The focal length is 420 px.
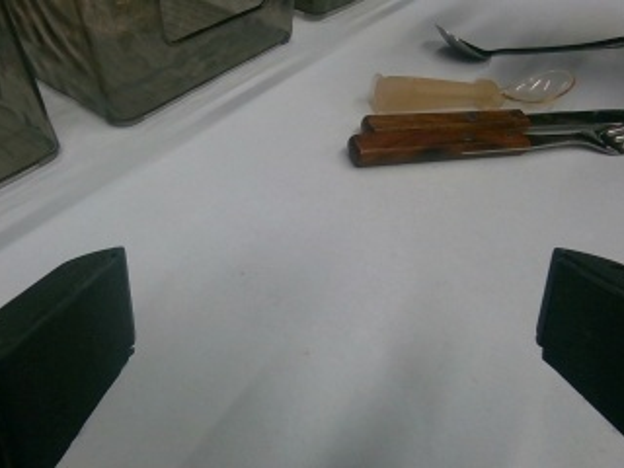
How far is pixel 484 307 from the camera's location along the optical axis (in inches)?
6.46

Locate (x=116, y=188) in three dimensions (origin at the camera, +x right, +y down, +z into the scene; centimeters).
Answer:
(-8.6, -2.0, 18.1)

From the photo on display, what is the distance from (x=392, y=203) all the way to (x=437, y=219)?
2.1 centimetres

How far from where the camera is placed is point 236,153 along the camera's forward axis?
0.676ft

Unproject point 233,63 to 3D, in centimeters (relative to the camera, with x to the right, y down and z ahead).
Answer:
(-4.8, -10.3, 25.4)

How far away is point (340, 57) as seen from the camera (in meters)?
0.285

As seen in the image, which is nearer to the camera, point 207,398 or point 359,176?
point 207,398

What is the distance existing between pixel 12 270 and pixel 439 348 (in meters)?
0.155

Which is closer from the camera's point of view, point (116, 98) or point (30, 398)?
point (30, 398)

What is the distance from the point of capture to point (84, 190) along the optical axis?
179 mm

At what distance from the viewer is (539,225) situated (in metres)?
0.198

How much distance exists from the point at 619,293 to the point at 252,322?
0.106 metres

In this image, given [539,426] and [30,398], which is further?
[539,426]

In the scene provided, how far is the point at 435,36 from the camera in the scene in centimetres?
32.4

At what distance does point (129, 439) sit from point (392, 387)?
8.1cm

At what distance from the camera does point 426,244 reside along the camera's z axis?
18.2 cm

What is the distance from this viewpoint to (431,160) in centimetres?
22.0

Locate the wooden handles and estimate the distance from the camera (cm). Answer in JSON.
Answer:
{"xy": [437, 137], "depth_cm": 21.7}
